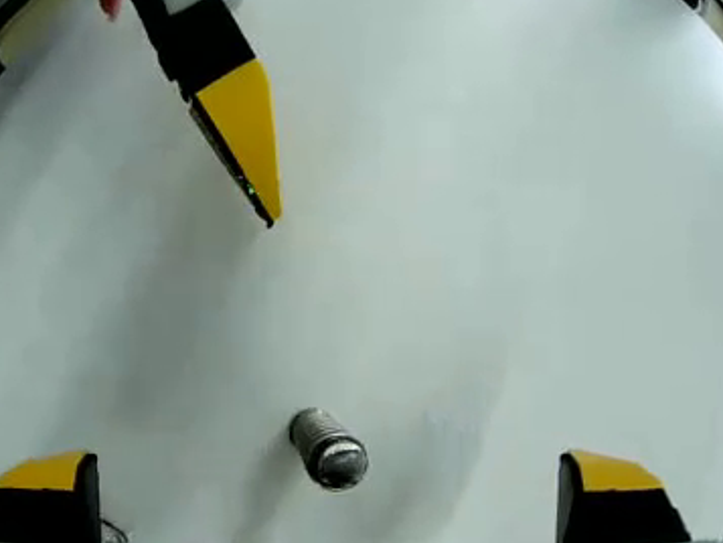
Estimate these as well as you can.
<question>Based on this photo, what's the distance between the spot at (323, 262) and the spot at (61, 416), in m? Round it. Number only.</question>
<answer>0.12</answer>
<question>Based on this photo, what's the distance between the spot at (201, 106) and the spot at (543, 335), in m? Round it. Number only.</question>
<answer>0.17</answer>
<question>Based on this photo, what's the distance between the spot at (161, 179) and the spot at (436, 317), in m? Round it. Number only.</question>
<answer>0.12</answer>
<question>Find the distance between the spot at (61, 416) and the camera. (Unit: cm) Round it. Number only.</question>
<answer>13</answer>
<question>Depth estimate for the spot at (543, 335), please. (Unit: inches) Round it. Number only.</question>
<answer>7</answer>
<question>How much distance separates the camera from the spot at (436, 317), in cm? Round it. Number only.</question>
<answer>17</answer>
